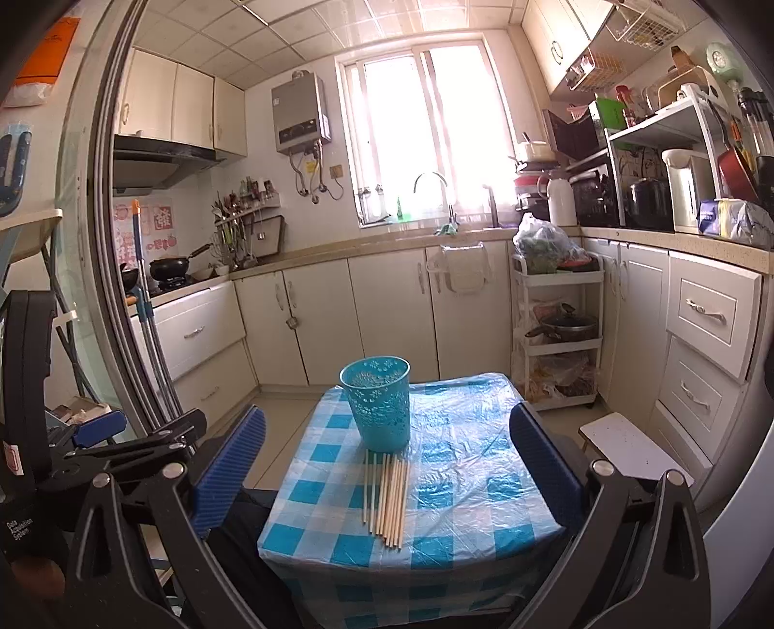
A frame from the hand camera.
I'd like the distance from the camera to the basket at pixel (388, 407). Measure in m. Relative to the camera, the basket at pixel (388, 407) sits at a depth of 0.504 m.
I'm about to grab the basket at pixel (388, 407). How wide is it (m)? Measured across, the basket at pixel (388, 407) comes to 0.107 m.
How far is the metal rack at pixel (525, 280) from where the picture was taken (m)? Looking through the camera, the metal rack at pixel (525, 280) is about 0.992 m away.
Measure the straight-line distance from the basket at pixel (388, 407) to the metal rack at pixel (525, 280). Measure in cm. The metal rack at pixel (525, 280) lies at a distance from the basket at pixel (388, 407) of about 76.3 cm.
